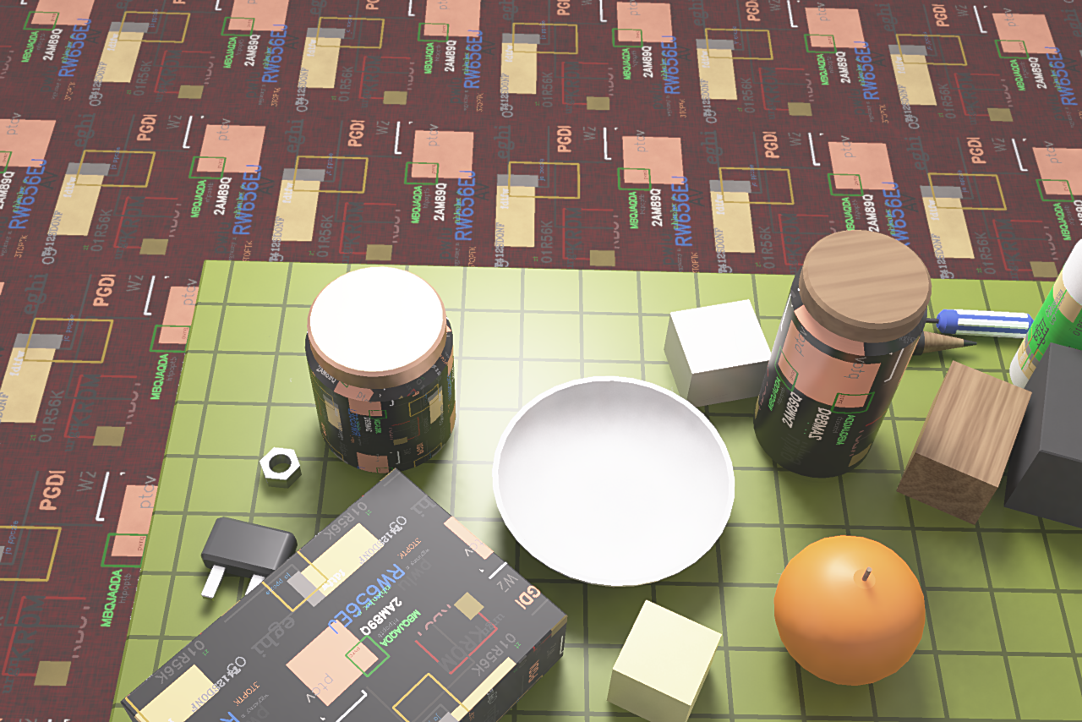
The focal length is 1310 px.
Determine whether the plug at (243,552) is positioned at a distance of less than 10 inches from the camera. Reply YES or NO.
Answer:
NO.
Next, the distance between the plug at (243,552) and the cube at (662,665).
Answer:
8.9 inches.
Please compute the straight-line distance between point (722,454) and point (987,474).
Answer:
5.5 inches.
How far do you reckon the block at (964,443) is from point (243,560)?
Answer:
15.4 inches.
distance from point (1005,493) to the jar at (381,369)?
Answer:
14.1 inches.
